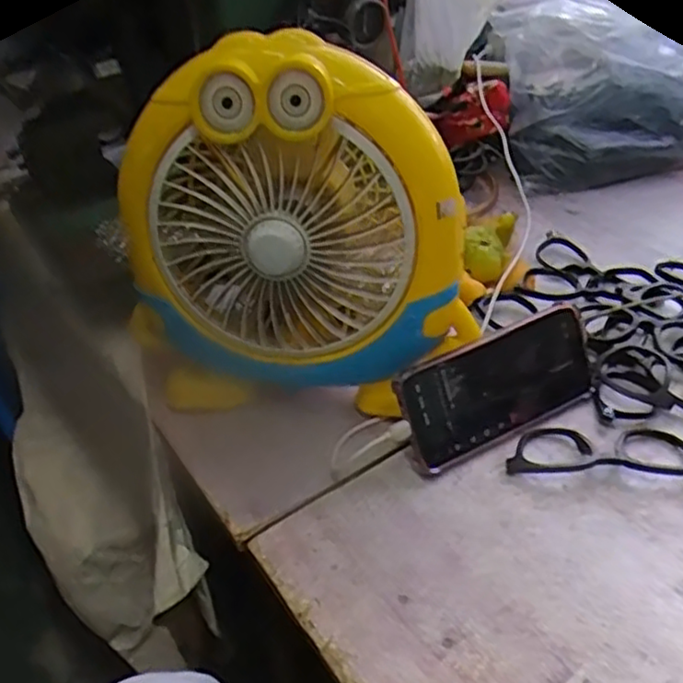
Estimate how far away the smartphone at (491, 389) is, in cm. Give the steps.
Opposite edges: (401, 413), (585, 334)
Physical size across the view ≈ 15.1 cm
Size in pixels = sqrt((585 - 401)^2 + (413 - 334)^2) = 200 px
Focal length ≈ 700 px
Depth = focal length * physical size / size in pixels = 700 * 15.1 / 200 = 52.9 cm
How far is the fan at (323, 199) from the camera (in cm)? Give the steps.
Opposite edges: (237, 30), (237, 405)
Physical size across the view ≈ 27.1 cm
Size in pixels = 405 - 30 = 375 px
Depth = focal length * physical size / size in pixels = 700 * 27.1 / 375 = 50.6 cm
